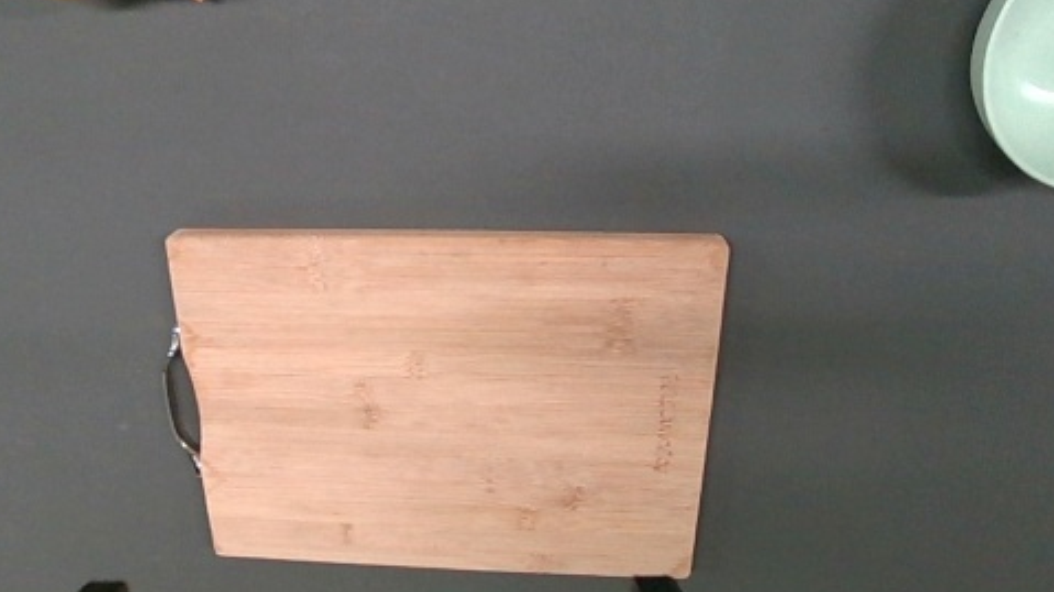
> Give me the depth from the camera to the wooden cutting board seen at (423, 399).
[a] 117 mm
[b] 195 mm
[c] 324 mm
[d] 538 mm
d
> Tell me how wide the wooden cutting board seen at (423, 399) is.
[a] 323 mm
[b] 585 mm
a
